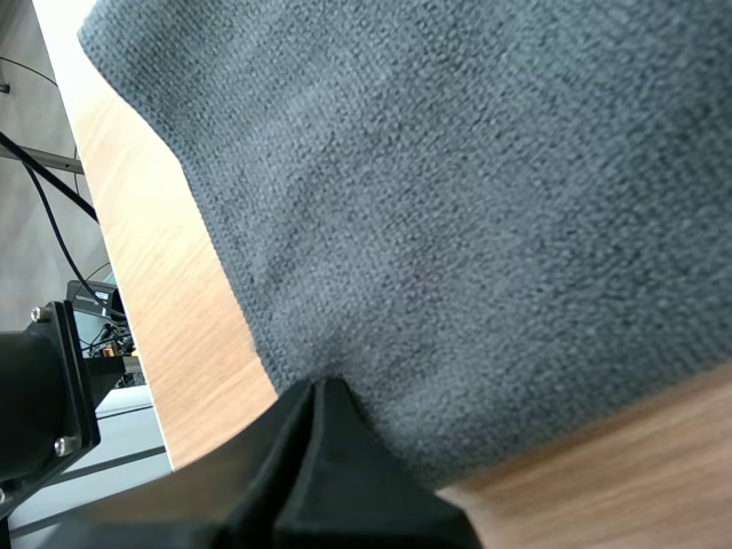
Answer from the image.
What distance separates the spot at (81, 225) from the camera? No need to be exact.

1.69 meters.

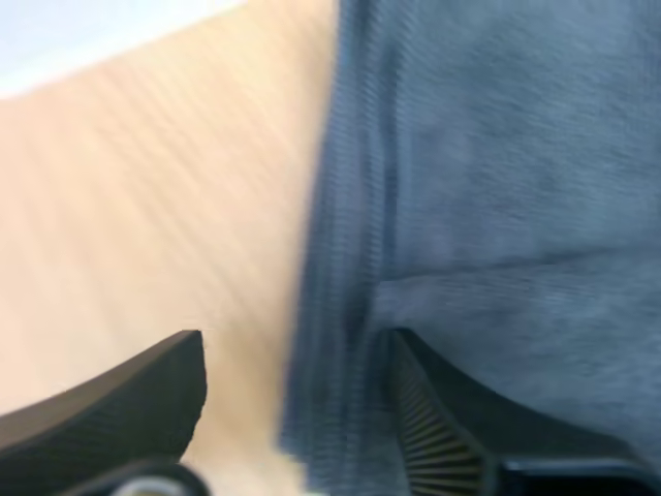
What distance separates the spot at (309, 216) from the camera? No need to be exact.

0.15 meters.

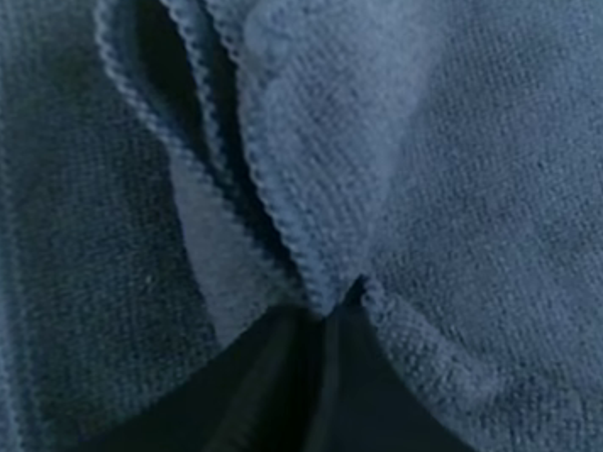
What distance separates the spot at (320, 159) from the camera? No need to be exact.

0.13 meters.

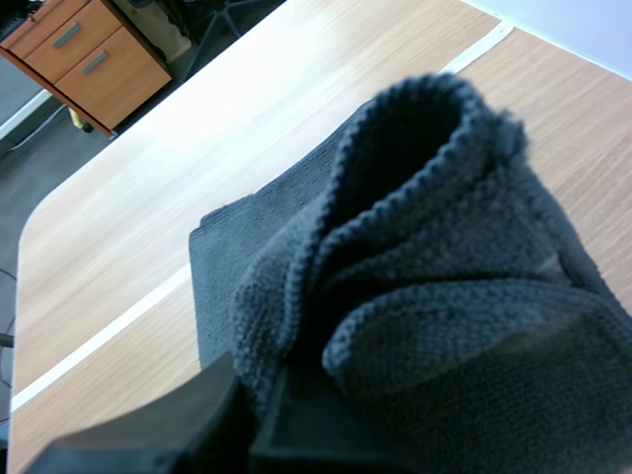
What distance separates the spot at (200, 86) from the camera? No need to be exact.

0.38 meters.

